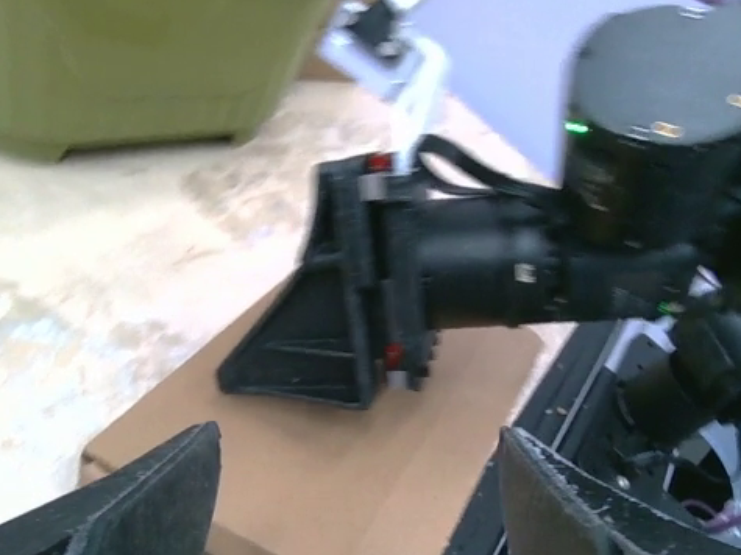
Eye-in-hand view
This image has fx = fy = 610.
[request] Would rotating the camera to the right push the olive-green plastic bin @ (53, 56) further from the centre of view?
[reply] yes
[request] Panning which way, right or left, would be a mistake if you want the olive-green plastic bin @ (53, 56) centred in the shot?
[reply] right
